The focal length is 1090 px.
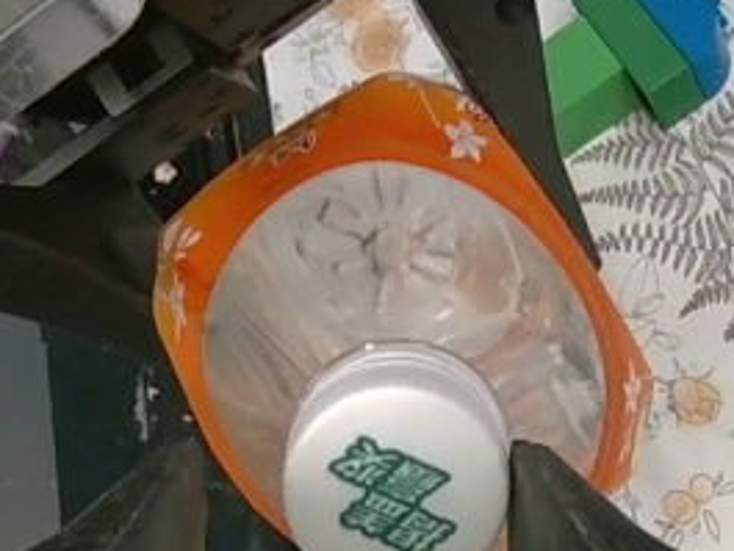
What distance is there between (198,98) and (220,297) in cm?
5.5

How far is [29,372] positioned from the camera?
55.6 centimetres

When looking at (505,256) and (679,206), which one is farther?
(679,206)

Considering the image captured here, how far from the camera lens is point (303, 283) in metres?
0.185

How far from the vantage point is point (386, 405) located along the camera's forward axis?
0.136 meters

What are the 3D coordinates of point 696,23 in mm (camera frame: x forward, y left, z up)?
(410, -123, 94)

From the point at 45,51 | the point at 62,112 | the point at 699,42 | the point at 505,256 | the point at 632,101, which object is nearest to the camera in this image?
the point at 45,51

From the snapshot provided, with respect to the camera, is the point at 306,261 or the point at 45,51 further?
the point at 306,261

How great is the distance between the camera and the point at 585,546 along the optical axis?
0.102m

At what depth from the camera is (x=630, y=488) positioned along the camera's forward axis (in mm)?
395

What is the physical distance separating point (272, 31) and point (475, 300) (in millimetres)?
73

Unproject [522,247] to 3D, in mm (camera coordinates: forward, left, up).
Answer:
(184, -26, 5)

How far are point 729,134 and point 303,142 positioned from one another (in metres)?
0.275

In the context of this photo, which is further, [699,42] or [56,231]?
[699,42]

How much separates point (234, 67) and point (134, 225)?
1.58 inches

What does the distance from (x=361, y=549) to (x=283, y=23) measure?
0.111 m

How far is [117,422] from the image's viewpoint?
518 millimetres

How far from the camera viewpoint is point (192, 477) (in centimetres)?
13.4

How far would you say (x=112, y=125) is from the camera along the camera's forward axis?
0.213 meters

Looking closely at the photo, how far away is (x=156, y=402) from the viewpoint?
51.2 centimetres

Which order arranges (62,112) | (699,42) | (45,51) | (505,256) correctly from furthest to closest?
(699,42), (62,112), (505,256), (45,51)

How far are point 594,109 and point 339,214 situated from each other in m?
0.268

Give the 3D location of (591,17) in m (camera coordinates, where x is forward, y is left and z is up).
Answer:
(0.429, -0.087, 0.100)
